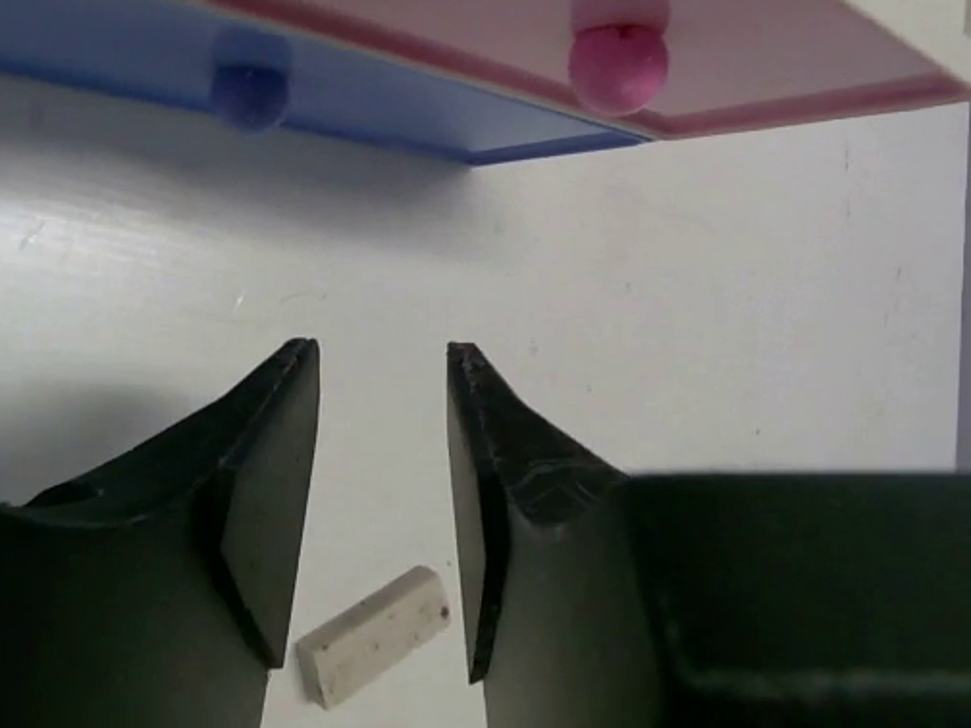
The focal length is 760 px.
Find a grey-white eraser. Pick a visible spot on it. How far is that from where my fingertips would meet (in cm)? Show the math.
Where the fingertips would meet: at (380, 358), depth ≈ 14.9 cm
Grey-white eraser: at (374, 638), depth ≈ 24.7 cm
Forward = object depth − fingertip depth = 24.7 − 14.9 = 9.8 cm
Right of the fingertips ≈ -0.5 cm
Down from the fingertips ≈ 10.3 cm
Total distance = √(forward² + right² + down²) = √(9.8² + (-0.5)² + 10.3²) = 14.2 cm
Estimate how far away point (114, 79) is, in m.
0.190
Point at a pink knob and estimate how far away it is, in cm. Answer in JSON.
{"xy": [619, 64], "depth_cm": 14.1}
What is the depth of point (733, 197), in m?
0.415
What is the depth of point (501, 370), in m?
0.299
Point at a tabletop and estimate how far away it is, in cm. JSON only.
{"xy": [731, 305], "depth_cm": 41.3}
